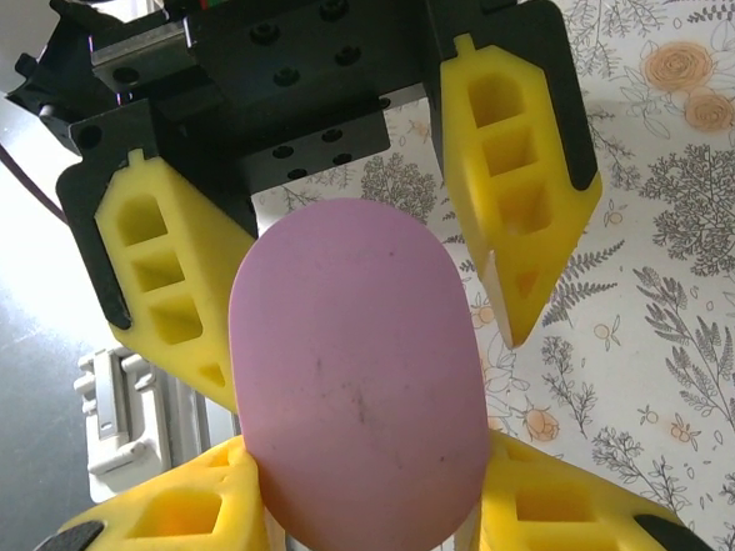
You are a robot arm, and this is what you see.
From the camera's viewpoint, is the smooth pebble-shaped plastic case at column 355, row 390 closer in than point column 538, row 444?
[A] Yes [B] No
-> A
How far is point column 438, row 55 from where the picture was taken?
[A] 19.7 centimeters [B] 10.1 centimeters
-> B
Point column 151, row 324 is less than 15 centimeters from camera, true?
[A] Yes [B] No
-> A
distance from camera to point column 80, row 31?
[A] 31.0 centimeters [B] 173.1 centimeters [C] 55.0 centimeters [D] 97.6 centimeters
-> A
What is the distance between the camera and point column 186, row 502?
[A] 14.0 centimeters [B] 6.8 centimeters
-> B
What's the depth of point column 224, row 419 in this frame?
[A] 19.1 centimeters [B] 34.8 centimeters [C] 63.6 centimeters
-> B
